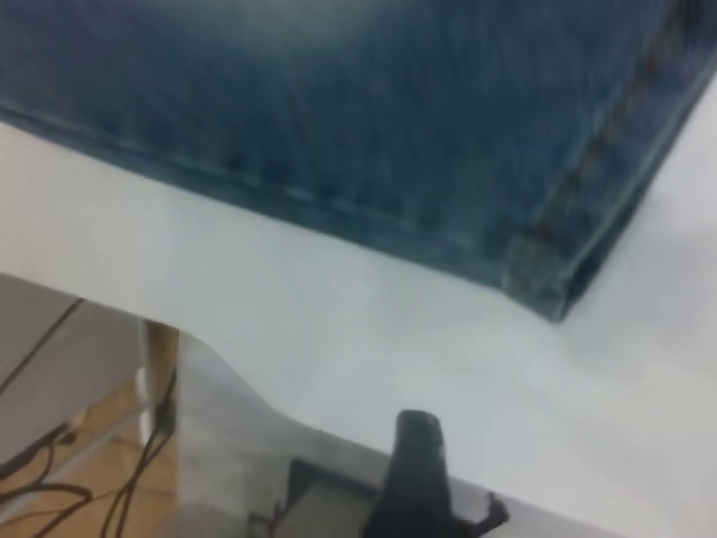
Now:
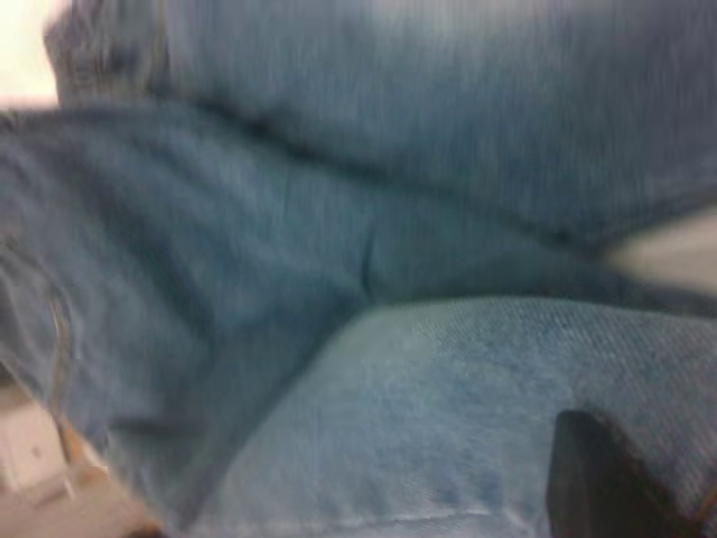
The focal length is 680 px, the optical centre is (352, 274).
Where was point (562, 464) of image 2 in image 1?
on the gripper
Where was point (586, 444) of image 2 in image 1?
on the gripper
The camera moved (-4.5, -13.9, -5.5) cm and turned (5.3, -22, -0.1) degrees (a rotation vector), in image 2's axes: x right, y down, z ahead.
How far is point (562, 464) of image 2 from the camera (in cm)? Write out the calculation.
Match in image 1: it moves with the camera, so can't triangulate
Depth: about 10.5 cm
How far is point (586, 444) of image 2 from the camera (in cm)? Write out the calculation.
Match in image 1: it moves with the camera, so can't triangulate
Depth: about 10.8 cm
